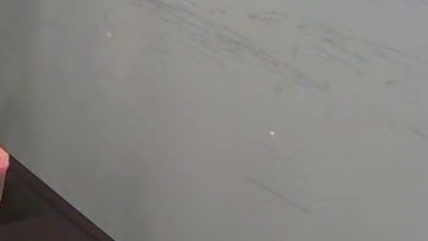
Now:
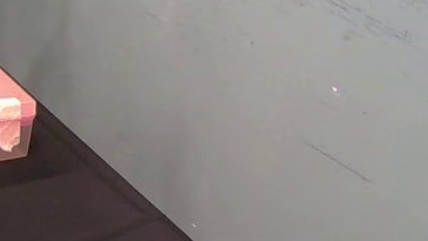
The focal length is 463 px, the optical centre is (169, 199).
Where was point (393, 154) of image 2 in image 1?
[325, 188]
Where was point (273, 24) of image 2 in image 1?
[216, 77]
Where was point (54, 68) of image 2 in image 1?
[16, 119]
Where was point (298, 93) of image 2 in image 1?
[241, 137]
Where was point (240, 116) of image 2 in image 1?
[192, 159]
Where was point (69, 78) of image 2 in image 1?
[31, 127]
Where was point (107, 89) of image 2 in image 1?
[68, 137]
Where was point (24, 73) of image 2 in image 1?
out of view
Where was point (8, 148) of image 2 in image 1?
out of view
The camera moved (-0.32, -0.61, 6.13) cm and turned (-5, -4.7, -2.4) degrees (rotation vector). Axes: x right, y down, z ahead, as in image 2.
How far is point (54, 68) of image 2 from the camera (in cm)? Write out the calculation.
Match in image 1: (16, 119)
Lens distortion: small
Without the rotation = (16, 119) rotated by (5, 4.7, 2.4) degrees = (59, 73)
Shift in x = 59 - 54 = 5 px, too small to triangulate
Depth ≈ 107.3 cm
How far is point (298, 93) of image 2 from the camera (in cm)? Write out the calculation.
Match in image 1: (241, 137)
Lens distortion: small
Without the rotation = (241, 137) rotated by (5, 4.7, 2.4) degrees = (285, 98)
Shift in x = 285 - 298 = -13 px
Pixels from centre = 285 - 169 = 116 px
Depth = (focal length · move right - pixels from centre · move ahead) / shift = (463 · (-0.32) - 116 · 6.13) / (-13) = (-148.16 - 711.08) / (-13) = -859.24 / (-13) = 66.1 cm
